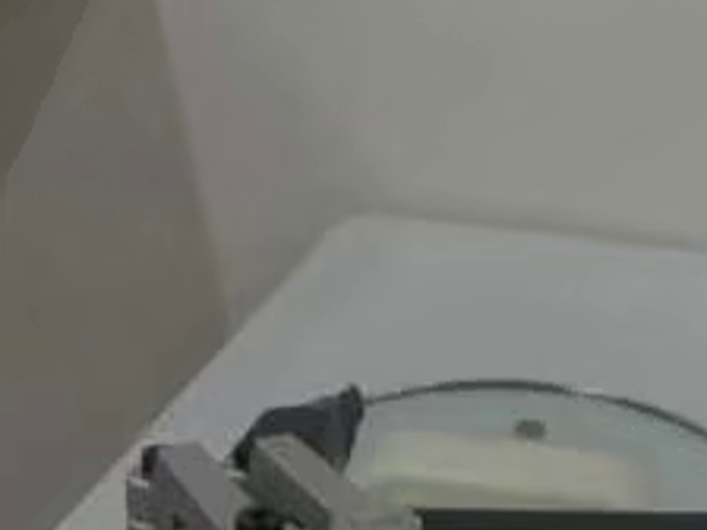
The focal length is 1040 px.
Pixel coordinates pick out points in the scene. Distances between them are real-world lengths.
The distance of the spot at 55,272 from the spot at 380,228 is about 29.6cm.
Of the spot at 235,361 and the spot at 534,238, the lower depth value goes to the spot at 235,361.
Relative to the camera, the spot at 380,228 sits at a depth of 70.6cm.
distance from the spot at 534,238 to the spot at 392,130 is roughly 12.1cm
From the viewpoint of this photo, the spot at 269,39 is 71.0cm away.
